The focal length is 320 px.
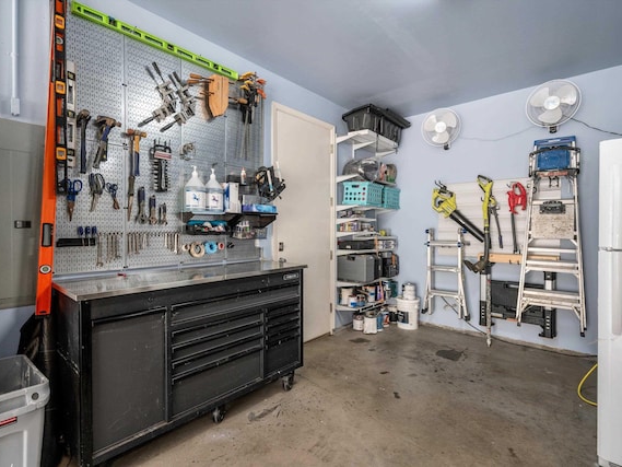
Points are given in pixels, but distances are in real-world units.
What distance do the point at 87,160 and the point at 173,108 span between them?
69 cm

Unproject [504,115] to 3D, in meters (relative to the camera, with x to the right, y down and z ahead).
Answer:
(2.11, -1.29, 3.64)

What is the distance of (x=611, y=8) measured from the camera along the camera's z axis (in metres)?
2.21

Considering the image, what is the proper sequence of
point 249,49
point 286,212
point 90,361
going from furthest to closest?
point 286,212
point 249,49
point 90,361

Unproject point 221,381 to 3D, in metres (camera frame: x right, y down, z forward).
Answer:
(-0.55, 0.90, 1.96)

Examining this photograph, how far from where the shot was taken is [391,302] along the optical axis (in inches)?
171

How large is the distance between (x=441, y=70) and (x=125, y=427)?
3.59m

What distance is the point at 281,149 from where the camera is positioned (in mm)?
3171

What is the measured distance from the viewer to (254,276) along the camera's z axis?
212 cm

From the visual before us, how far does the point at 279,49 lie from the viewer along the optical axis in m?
2.68

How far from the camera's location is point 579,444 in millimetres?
1917

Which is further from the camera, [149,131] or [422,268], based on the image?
[422,268]

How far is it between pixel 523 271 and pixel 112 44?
3870 mm

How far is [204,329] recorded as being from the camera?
6.12 ft

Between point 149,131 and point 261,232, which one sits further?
point 261,232

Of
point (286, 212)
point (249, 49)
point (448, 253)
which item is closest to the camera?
point (249, 49)

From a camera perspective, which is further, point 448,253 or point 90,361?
point 448,253

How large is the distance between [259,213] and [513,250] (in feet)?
8.94

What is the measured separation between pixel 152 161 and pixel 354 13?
1708 millimetres

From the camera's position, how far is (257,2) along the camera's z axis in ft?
6.90

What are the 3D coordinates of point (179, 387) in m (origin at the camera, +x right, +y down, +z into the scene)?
(-0.72, 0.85, 1.76)

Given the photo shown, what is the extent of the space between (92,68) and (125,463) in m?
2.23

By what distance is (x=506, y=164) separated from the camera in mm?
3623
